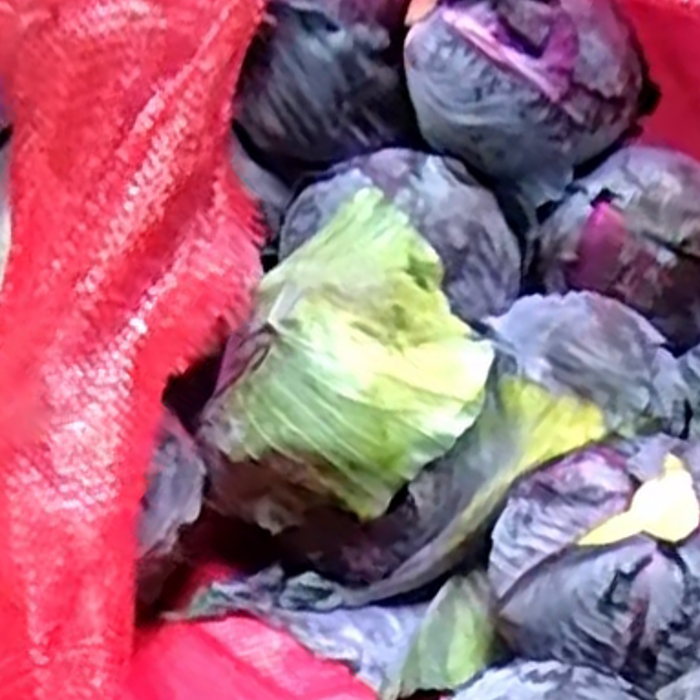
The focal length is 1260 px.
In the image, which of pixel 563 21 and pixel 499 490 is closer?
pixel 499 490

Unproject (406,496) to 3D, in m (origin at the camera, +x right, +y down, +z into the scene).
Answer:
(0.029, 0.074, 0.637)

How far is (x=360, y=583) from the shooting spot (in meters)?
0.68

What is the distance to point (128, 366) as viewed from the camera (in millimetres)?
643

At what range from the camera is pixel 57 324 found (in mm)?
645

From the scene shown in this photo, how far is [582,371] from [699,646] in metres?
0.17

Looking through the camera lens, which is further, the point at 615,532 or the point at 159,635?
the point at 159,635

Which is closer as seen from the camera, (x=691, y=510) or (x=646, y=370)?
(x=691, y=510)

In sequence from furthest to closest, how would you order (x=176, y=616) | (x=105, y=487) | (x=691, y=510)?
(x=176, y=616), (x=105, y=487), (x=691, y=510)

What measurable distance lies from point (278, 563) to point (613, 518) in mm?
203

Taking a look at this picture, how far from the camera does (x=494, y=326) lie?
0.70 metres

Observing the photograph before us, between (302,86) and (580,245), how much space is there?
19.4 centimetres

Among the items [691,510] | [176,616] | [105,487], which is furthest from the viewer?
[176,616]

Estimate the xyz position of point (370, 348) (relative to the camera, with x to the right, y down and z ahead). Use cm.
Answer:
(1.0, -0.1, 64.2)

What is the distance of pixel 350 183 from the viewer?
0.75 meters

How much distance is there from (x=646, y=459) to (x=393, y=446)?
12.5 centimetres

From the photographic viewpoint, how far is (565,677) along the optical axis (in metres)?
0.52

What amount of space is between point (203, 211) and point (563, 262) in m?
0.21

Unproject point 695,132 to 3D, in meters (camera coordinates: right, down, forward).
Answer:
(0.213, -0.134, 0.782)

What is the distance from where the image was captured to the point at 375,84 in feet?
2.63

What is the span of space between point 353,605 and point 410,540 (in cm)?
5.4

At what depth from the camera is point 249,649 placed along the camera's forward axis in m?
0.66

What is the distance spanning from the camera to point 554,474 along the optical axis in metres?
0.60
